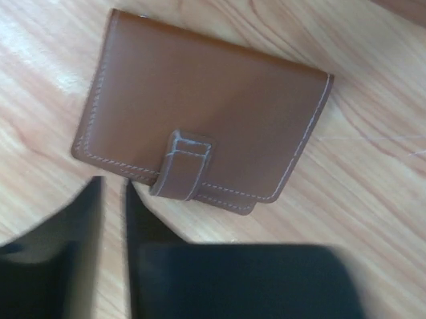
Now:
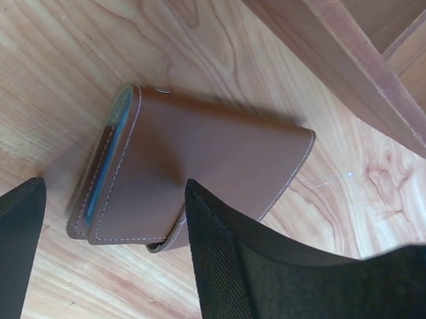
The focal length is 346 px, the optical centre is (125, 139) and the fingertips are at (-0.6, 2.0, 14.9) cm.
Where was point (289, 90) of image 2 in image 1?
[328, 18]
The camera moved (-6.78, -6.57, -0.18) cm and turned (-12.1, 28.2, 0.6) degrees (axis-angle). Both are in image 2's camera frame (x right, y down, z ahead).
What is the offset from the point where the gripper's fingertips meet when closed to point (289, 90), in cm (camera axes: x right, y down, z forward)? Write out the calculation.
In image 1: (328, 18)
Lens distortion: small
Corrected for the turn = (328, 18) rotated by (12.1, -28.2, -0.6) degrees = (145, -49)
Disparity in x = 145 - 289 = -144 px
Pixels from centre = 145 - 125 = 20 px
Depth = (focal length · move right - pixels from centre · move ahead) / disparity = (346 · (-6.78) - 20 · (-0.18)) / (-144) = (-2345.88 - (-3.6)) / (-144) = -2342.28 / (-144) = 16.3 cm
Right of the camera = (x - centre x) · depth / focal length = (289 - 125) · 16.3 / 346 = 7.7 cm
Down from the camera = (y - centre y) · depth / focal length = (90 - 139) · 16.3 / 346 = -2.3 cm
Offset = (right, down, depth) - fingertips = (7.7, -2.3, 16.3) - (-0.6, 2.0, 14.9) = (8.3, -4.3, 1.4) cm
Between the fingers? no
